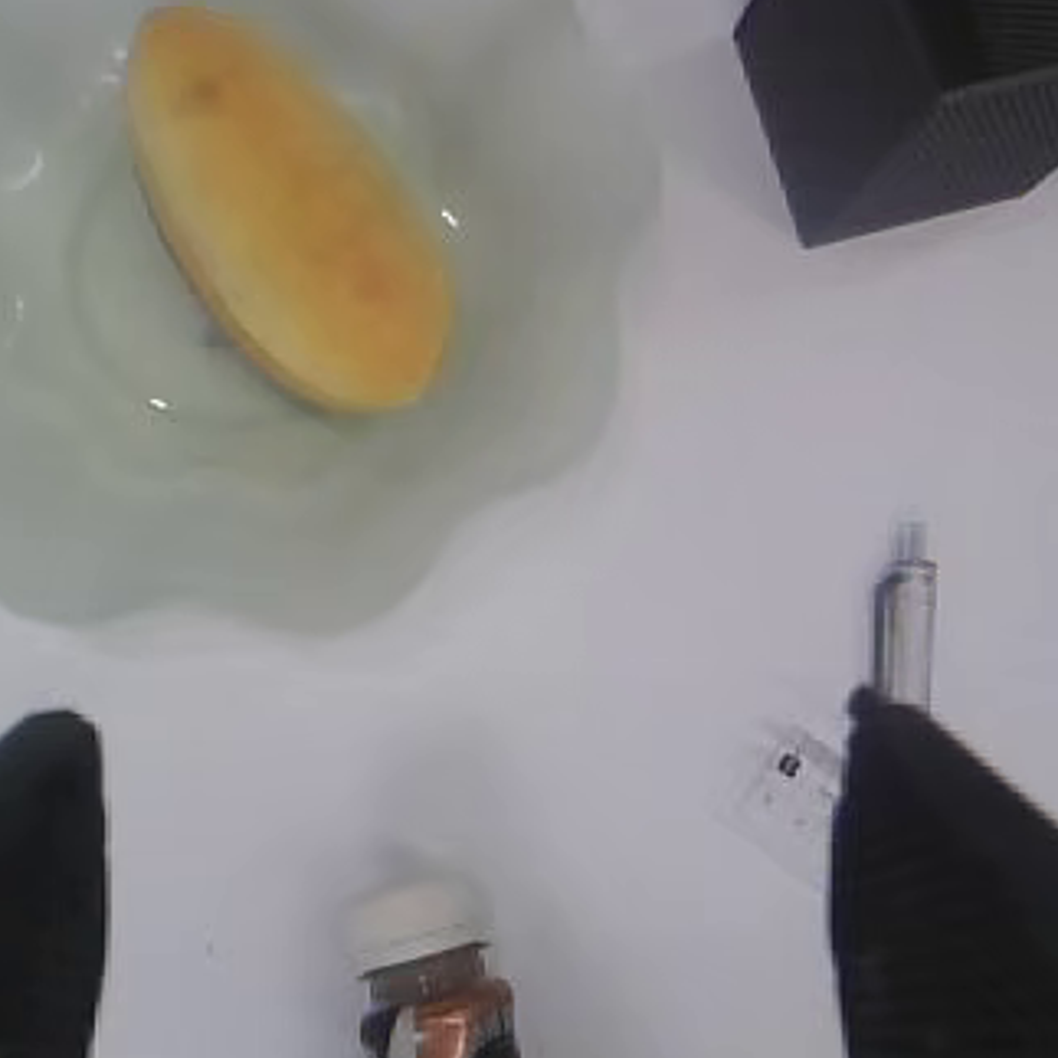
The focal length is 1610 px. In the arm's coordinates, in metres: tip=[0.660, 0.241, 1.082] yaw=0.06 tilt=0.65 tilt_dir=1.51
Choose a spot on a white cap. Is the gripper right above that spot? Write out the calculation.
White cap: at (424, 918)
Spot straight below the gripper: (340, 845)
Error right in the picture ~ 0.019 m
Error up in the picture ~ -0.016 m
Picture right, in the arm's axes = (cos(yaw), sin(yaw)) = (cos(0.06), sin(0.06)) = (0.998, 0.060)
Picture up, in the arm's axes = (-sin(yaw), cos(yaw)) = (-0.060, 0.998)
Move = error right * picture right + error up * picture up = 0.019 * (0.998, 0.060) + (-0.016) * (-0.060, 0.998) = (0.020, -0.015) m
Target = tip + move = (0.660, 0.241) + (0.020, -0.015) = (0.680, 0.226) m
Length of the move = sqrt(0.020**2 + (-0.015)**2) = 0.025 m
Lined up (within 0.02 m)? 0.025 >= 0.02, so no
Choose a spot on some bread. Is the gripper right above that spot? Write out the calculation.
Bread: at (286, 214)
Spot straight below the gripper: (340, 845)
Error right in the picture ~ -0.019 m
Error up in the picture ~ 0.147 m
Picture right, in the arm's axes = (cos(yaw), sin(yaw)) = (cos(0.06), sin(0.06)) = (0.998, 0.060)
Picture up, in the arm's axes = (-sin(yaw), cos(yaw)) = (-0.060, 0.998)
Move = error right * picture right + error up * picture up = -0.019 * (0.998, 0.060) + 0.147 * (-0.060, 0.998) = (-0.028, 0.146) m
Target = tip + move = (0.660, 0.241) + (-0.028, 0.146) = (0.632, 0.387) m
Length of the move = sqrt((-0.028)**2 + 0.146**2) = 0.149 m
Lined up (within 0.02 m)? 0.149 >= 0.02, so no
